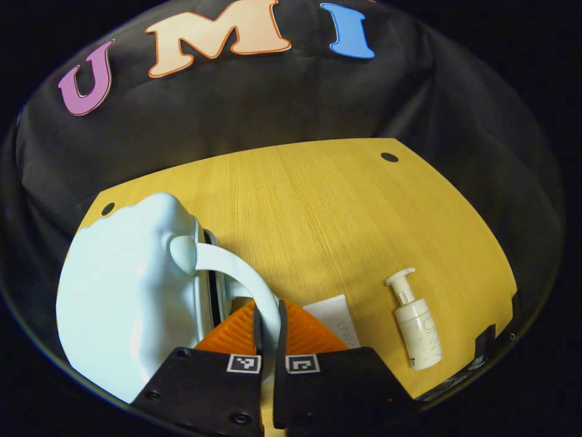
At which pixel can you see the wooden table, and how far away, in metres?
(323, 212), 0.354 metres

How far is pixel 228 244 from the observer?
310mm

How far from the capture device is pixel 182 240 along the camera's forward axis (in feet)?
0.44

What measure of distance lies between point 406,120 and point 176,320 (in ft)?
2.73

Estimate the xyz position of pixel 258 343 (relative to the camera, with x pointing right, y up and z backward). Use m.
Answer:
(-0.015, -0.074, -0.081)

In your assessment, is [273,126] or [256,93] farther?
[273,126]

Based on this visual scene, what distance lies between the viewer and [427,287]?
240 mm

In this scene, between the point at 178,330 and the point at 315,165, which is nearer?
the point at 178,330

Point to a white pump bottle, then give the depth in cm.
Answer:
[415,325], 17.2 cm

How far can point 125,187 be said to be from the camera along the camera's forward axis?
44.9cm

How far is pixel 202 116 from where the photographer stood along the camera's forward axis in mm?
405

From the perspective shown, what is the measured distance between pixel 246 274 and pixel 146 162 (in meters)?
0.57

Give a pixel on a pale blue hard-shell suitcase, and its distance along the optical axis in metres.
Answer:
(130, 303), 0.088 metres

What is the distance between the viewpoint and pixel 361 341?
196 mm

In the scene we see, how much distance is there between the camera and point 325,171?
444 millimetres

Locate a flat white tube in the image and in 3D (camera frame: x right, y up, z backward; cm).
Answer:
(334,315), at (6.1, -14.7, -22.5)

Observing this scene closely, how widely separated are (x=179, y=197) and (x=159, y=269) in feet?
1.15

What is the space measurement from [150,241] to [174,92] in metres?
0.47

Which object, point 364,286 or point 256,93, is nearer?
point 364,286

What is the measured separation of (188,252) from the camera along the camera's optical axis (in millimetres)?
131

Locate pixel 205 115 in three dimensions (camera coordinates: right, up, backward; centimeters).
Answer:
(-21.7, 30.9, -40.5)
